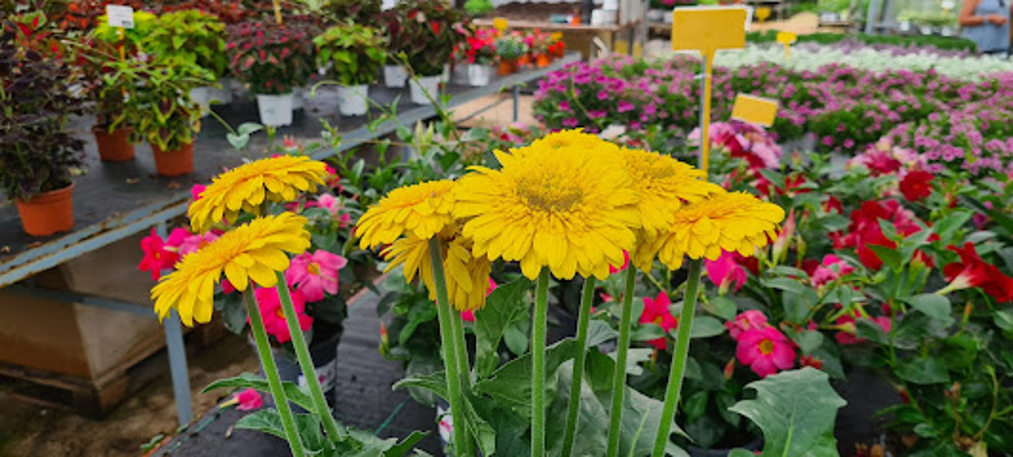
### Compare the flower center disc at (549,193) with the yellow gerbera daisy at (551,212) and say which is bigger. Answer in a sentence.
Comparing the flower center disc at (549,193) with the yellow gerbera daisy at (551,212) by longest dimension, the larger is the yellow gerbera daisy.

### For a two-finger grasp, how wide is the plant marker stake at (707,44)? Answer in a sentence.
Edge to edge, the plant marker stake at (707,44) spans 3.6 inches.

